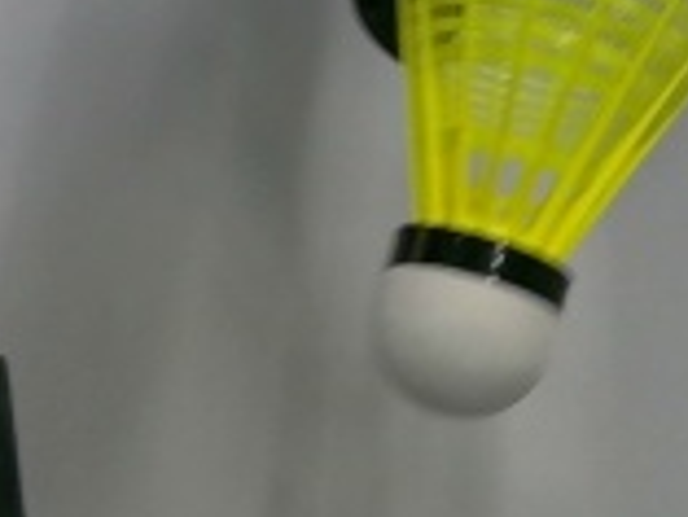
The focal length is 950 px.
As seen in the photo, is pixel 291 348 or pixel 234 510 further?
pixel 291 348

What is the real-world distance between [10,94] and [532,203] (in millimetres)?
218

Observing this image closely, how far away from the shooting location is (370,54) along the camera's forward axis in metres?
0.299

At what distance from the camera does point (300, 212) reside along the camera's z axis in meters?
0.270

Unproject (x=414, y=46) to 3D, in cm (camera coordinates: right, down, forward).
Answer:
(1.0, -2.9, 13.4)

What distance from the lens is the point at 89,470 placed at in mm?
235

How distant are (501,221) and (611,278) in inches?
5.20

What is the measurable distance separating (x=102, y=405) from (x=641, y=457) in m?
0.136

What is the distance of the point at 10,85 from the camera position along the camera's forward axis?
0.999 ft

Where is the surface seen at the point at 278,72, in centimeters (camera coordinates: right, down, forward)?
(-1.9, -5.6, 29.8)

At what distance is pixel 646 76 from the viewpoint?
130mm

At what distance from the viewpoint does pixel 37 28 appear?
316mm

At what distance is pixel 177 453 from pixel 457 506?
71mm

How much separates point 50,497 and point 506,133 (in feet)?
0.517

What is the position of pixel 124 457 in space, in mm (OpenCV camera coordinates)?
(-54, 50, 236)

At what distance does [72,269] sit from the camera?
26.7 centimetres

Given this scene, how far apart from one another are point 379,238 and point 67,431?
0.096m

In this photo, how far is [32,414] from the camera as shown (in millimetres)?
244

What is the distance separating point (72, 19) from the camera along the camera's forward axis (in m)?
0.316
